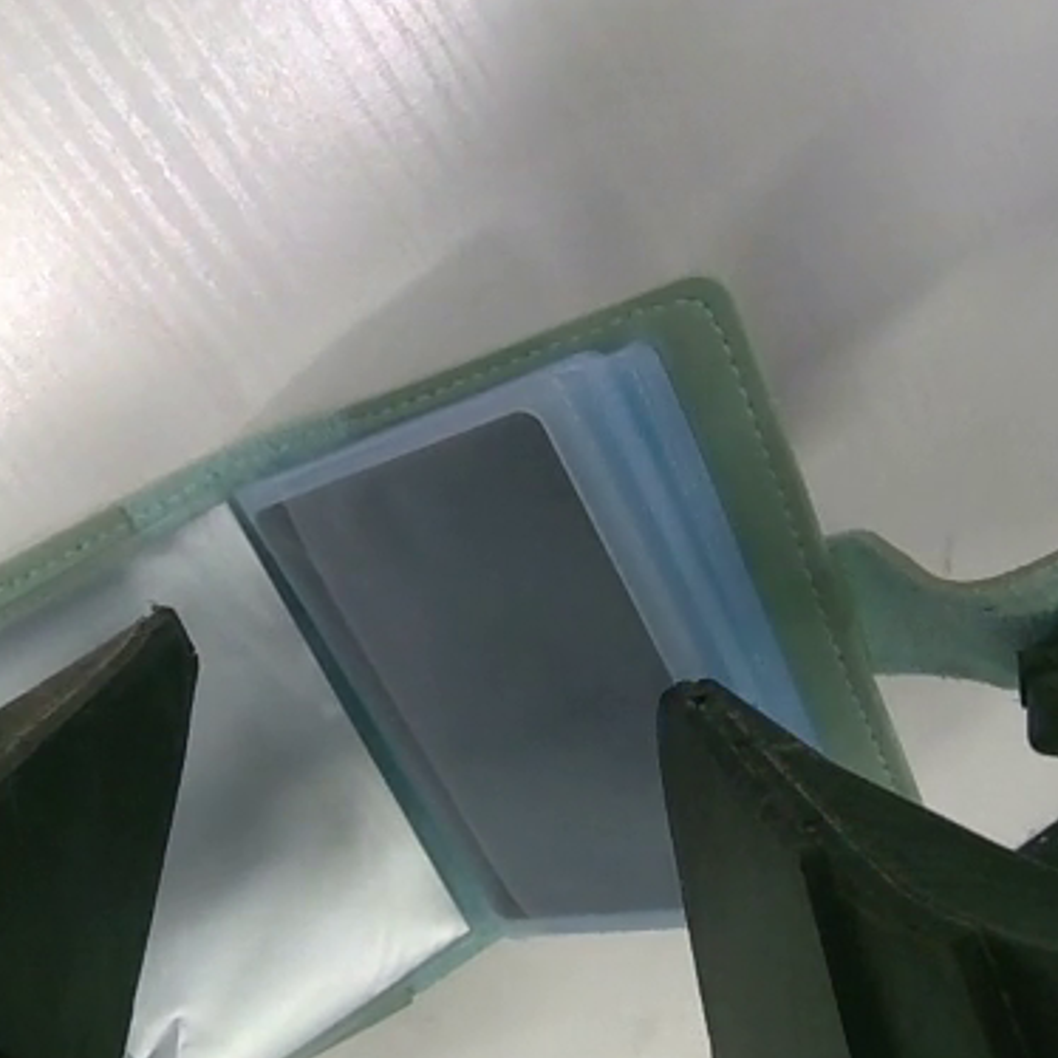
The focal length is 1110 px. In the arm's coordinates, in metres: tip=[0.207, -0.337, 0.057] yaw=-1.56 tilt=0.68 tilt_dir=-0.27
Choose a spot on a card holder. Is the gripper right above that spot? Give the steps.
Card holder: pixel (442, 586)
Where the gripper would land: (390, 652)
Error right in the image ≈ 0.007 m
Error up in the image ≈ 0.012 m
Image right, in the arm's axes = (cos(yaw), sin(yaw)) = (cos(-1.56), sin(-1.56)) = (0.011, -1.000)
Image up, in the arm's axes = (-sin(yaw), cos(yaw)) = (1.000, 0.011)
Move = error right × image right + error up × image up = 0.007 × (0.011, -1.000) + 0.012 × (1.000, 0.011) = (0.012, -0.007) m
Target = tip + move = (0.207, -0.337) + (0.012, -0.007) = (0.219, -0.344) m
Distance to move = √(0.012² + (-0.007)²) = 0.014 m
Lined up (within 0.02 m)? 0.014 < 0.02, so yes
